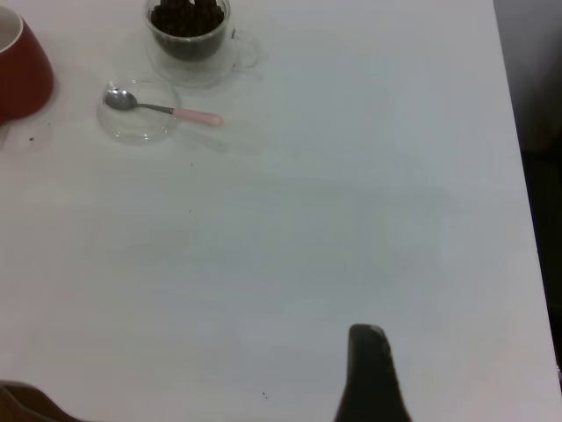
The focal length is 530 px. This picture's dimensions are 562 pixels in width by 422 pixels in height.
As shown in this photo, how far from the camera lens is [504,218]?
535 mm

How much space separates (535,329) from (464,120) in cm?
23.4

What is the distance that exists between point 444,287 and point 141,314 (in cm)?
27.6

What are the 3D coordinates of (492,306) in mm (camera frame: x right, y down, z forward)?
(196, 82, 491)

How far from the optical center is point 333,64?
621mm

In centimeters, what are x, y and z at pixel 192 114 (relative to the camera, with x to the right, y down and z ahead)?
(-9.0, -10.9, 57.5)

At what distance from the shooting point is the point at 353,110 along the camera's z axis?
1.939 feet

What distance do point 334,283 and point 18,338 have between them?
0.277 m

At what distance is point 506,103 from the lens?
60.6 cm

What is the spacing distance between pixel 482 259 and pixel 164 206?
0.310 metres

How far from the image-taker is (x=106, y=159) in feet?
1.788

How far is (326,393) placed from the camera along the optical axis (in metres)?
0.447

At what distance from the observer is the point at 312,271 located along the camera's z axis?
498mm

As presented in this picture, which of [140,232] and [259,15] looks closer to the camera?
[140,232]

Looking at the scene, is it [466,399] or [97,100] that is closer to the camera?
[466,399]

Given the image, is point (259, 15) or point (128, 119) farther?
point (259, 15)

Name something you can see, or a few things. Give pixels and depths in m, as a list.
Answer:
- coffee cup (189, 33): 0.556 m
- cup lid (136, 112): 0.574 m
- pink spoon (162, 108): 0.578 m

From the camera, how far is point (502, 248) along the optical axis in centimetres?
51.9
